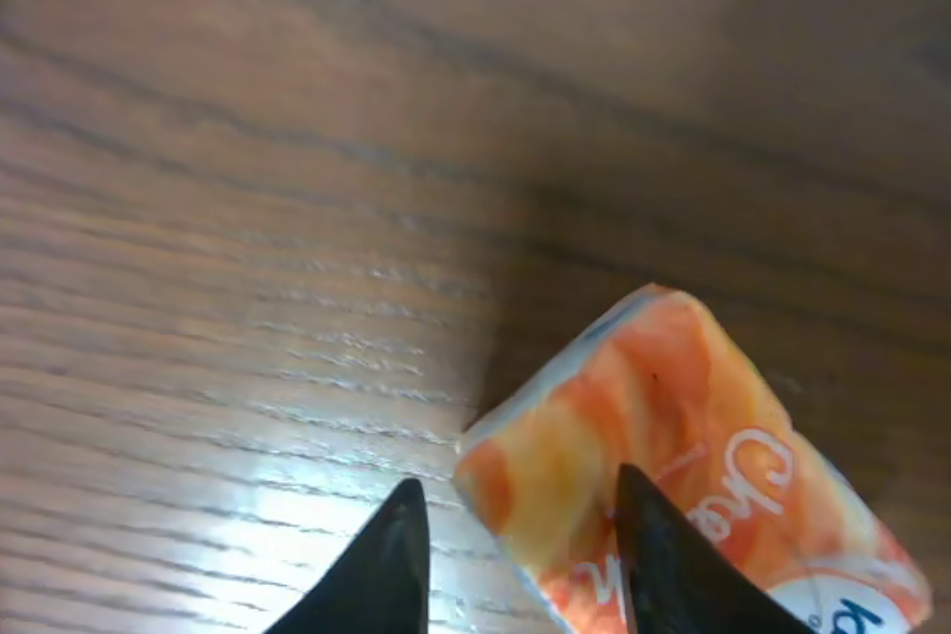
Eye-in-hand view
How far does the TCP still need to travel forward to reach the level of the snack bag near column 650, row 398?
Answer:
0.6 cm
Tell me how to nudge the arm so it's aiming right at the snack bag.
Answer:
right: 2.3 cm, then up: 2.1 cm
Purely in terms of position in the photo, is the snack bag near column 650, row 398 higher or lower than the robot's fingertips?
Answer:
higher
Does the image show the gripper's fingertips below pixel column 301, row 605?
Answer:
no
